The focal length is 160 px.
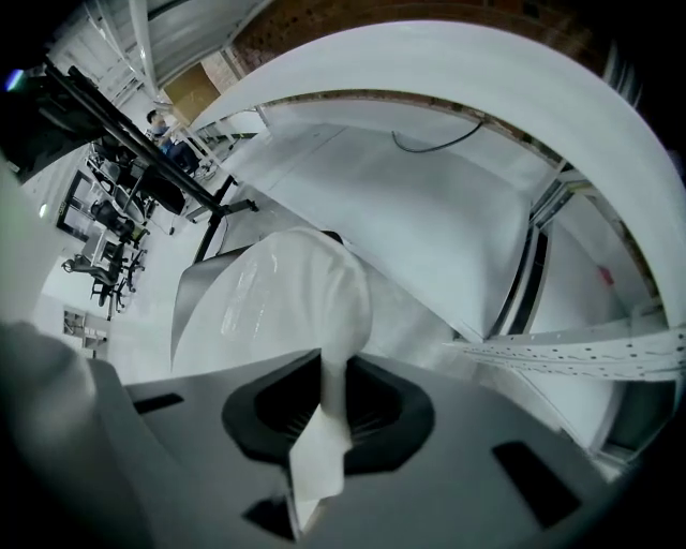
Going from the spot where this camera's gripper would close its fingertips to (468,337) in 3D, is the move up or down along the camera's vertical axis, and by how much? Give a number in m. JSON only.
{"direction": "down", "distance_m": 0.102}

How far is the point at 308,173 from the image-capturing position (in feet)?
2.148

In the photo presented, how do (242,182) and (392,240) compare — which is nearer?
(392,240)

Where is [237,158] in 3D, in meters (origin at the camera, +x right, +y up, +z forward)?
(-0.786, 0.925, 1.008)

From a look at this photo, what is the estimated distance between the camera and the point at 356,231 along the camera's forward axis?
0.494m

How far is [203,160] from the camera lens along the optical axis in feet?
5.672

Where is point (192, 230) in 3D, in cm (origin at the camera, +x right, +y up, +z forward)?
(-133.2, 41.0, 118.3)

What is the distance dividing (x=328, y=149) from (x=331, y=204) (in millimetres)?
382

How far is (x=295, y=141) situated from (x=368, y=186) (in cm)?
67.8

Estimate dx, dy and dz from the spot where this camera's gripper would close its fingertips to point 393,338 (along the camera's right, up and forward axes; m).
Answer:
(0.213, -0.176, 0.429)

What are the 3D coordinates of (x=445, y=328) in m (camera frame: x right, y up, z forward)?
(0.387, -0.193, 0.494)

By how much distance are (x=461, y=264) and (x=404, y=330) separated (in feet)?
0.967

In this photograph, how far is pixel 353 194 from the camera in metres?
0.543

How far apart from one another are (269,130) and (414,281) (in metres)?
1.583

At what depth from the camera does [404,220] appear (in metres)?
0.458

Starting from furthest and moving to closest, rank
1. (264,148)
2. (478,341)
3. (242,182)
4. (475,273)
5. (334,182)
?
(242,182), (264,148), (334,182), (475,273), (478,341)

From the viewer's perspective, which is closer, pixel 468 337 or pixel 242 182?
pixel 468 337

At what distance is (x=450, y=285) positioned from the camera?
1.203 feet

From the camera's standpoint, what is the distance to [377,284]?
0.602 meters

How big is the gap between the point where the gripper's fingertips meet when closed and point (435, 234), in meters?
0.461

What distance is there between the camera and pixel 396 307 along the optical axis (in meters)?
0.564

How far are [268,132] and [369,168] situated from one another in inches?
43.93

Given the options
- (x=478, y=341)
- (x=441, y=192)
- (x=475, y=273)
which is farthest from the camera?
(x=441, y=192)

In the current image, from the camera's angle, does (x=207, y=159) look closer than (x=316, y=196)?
No

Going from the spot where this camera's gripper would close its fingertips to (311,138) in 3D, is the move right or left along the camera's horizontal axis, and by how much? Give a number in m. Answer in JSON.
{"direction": "left", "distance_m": 0.135}

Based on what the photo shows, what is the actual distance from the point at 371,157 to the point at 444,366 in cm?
85.4

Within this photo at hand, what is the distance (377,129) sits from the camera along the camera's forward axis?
64.8 cm
